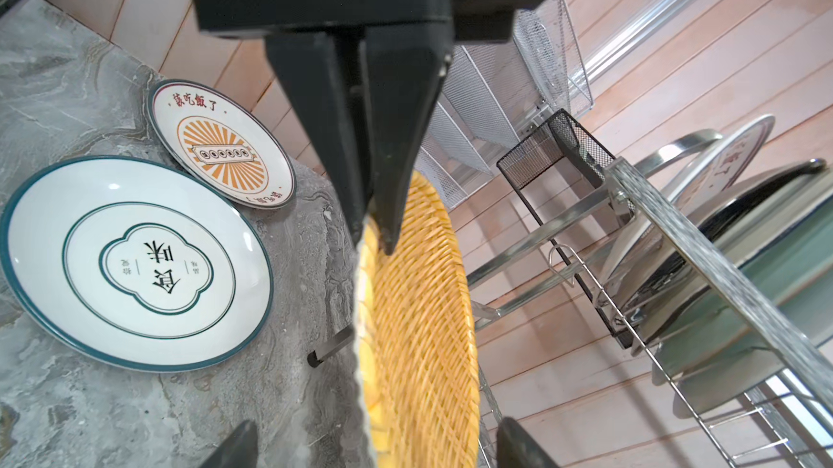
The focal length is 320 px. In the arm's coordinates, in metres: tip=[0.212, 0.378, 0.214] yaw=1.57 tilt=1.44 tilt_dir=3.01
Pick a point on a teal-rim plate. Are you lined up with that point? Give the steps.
Teal-rim plate: at (139, 266)
Where the gripper would land if lowered vertically: below the image
Gap right in the image: about -0.086 m
Gap up in the image: about 0.168 m
Image right, in the arm's axes = (cos(yaw), sin(yaw)) = (cos(1.57), sin(1.57)) = (0.001, 1.000)
Image up, in the arm's axes = (-sin(yaw), cos(yaw)) = (-1.000, 0.001)
Move = gap right * image right + gap up * image up = -0.086 * (0.001, 1.000) + 0.168 * (-1.000, 0.001) = (-0.168, -0.086) m
New position = tip + move = (0.212, 0.378) + (-0.168, -0.086) = (0.044, 0.292) m
Length of the move = sqrt((-0.168)^2 + (-0.086)^2) = 0.189 m
Lined up (within 0.02 m)? 0.189 >= 0.02, so no
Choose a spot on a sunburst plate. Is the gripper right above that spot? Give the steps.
Sunburst plate: at (223, 147)
Where the gripper would land if lowered vertically: below the image
Gap right in the image: about -0.100 m
Gap up in the image: about 0.393 m
Image right, in the arm's axes = (cos(yaw), sin(yaw)) = (cos(1.57), sin(1.57)) = (0.001, 1.000)
Image up, in the arm's axes = (-sin(yaw), cos(yaw)) = (-1.000, 0.001)
Move = gap right * image right + gap up * image up = -0.100 * (0.001, 1.000) + 0.393 * (-1.000, 0.001) = (-0.393, -0.100) m
New position = tip + move = (0.212, 0.378) + (-0.393, -0.100) = (-0.181, 0.278) m
Length of the move = sqrt((-0.393)^2 + (-0.100)^2) = 0.406 m
Lined up (within 0.02 m)? 0.406 >= 0.02, so no
